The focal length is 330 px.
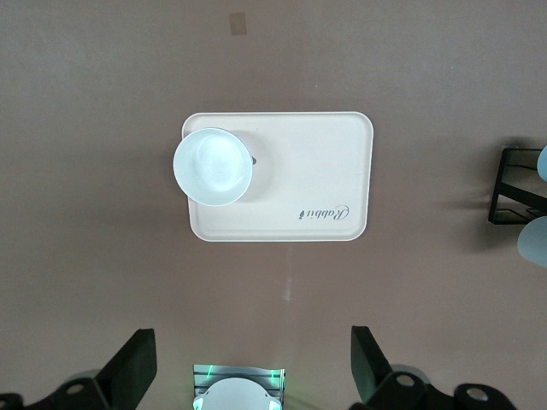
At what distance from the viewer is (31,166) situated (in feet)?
1.84

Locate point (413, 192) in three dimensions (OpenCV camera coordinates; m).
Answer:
(0.235, -0.028, 0.567)

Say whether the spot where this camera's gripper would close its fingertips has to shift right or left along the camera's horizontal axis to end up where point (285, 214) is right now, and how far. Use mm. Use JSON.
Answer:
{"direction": "right", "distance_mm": 27}

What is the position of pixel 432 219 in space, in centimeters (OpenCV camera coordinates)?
(27.6, 2.0, 58.2)

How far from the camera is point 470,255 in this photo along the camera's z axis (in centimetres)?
60.2

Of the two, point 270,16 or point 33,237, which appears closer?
point 270,16

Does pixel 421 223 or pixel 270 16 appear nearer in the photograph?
pixel 270 16

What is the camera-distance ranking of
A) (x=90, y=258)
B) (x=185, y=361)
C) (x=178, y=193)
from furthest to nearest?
(x=185, y=361)
(x=90, y=258)
(x=178, y=193)

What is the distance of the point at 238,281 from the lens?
0.62 meters

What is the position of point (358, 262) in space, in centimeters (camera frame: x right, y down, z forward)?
(15.1, 9.9, 60.9)

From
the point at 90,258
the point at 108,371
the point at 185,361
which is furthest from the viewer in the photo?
the point at 185,361

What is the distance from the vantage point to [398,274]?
61.6cm

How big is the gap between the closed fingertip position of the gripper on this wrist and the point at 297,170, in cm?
41.4

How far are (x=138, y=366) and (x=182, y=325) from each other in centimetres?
56.9

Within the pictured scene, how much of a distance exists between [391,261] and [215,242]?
1.058 feet

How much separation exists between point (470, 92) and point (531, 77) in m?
0.09

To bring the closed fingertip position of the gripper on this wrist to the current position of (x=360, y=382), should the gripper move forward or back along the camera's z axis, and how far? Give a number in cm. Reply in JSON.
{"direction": "back", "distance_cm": 3.1}

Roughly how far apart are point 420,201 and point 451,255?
12.6cm

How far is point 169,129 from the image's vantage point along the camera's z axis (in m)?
0.54

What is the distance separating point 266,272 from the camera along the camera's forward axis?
24.31 inches

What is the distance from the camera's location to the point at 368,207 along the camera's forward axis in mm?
577

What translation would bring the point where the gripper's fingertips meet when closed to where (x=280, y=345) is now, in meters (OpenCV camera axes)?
(0.020, 0.215, 0.505)

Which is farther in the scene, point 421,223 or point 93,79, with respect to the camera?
point 421,223

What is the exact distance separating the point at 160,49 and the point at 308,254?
41.7cm

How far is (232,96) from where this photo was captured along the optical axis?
522mm

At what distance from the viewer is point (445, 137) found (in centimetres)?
53.7

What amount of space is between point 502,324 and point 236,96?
66.2 centimetres
